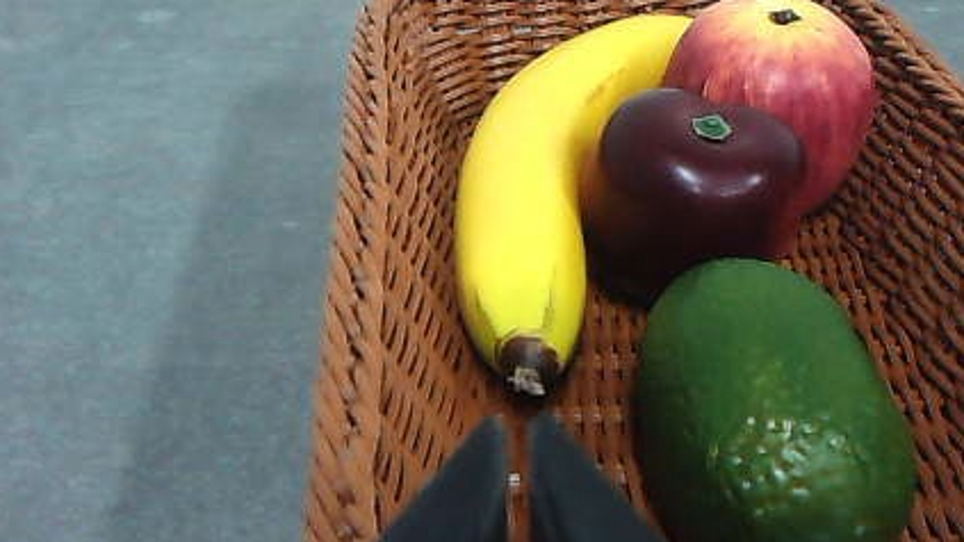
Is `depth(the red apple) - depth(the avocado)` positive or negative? positive
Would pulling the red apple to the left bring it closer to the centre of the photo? yes
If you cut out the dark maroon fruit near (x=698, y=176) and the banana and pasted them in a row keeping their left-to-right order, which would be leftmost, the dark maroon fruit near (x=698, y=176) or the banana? the banana
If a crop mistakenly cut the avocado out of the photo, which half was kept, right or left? left
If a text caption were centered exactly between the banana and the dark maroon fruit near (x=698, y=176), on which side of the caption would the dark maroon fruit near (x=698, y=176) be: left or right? right
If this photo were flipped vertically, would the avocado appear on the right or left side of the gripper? right
